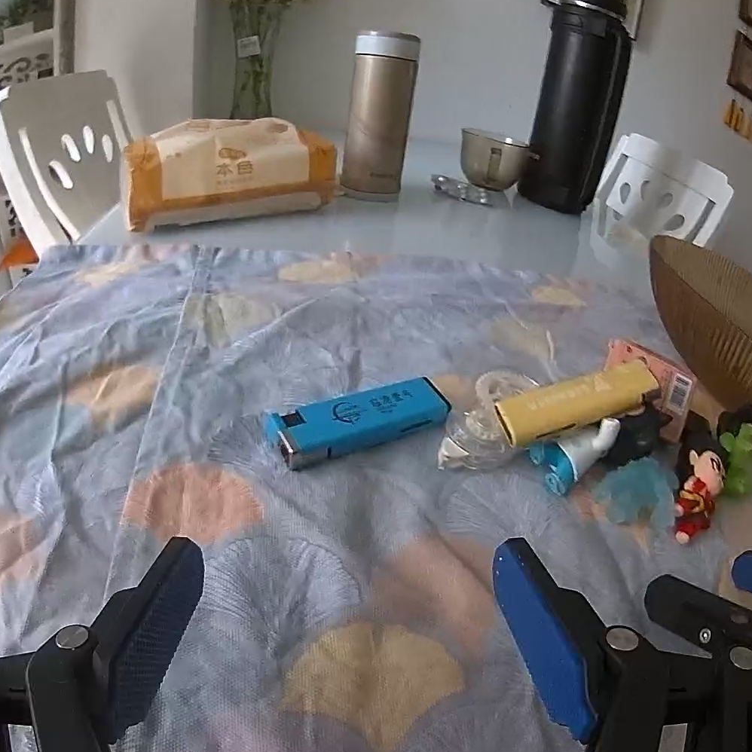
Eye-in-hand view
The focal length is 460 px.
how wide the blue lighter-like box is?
Looks like 2.5 cm.
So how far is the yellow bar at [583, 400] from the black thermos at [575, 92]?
I'd say 54.9 cm.
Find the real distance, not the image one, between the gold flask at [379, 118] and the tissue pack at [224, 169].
Estimated: 18.3 cm.
